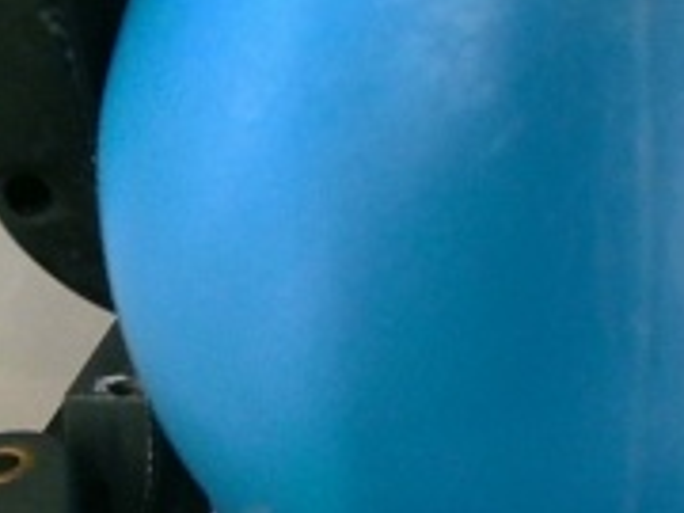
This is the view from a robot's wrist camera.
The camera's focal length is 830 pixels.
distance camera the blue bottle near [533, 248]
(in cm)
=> 5.0 centimetres
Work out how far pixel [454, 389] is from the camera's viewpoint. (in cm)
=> 5.3 centimetres
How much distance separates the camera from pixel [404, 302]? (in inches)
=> 2.0 inches
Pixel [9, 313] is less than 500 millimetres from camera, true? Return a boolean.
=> False
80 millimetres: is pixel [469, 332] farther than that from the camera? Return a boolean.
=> False
